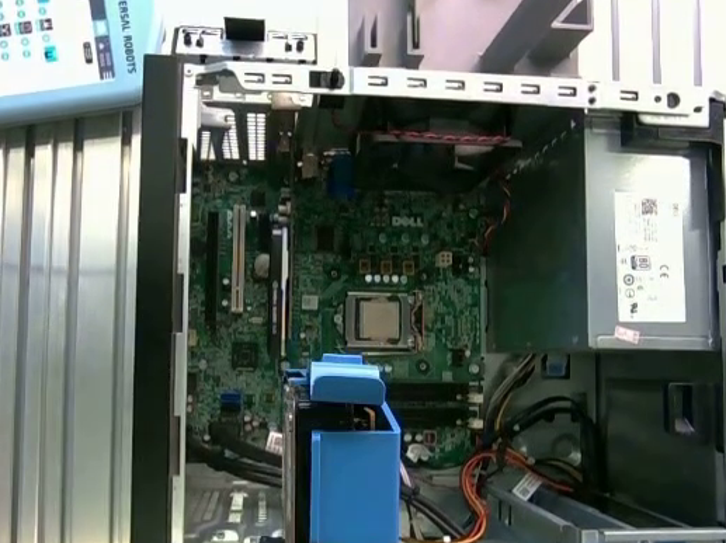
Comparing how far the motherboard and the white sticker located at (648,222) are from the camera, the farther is the motherboard.
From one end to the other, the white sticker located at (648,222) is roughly 8 centimetres.
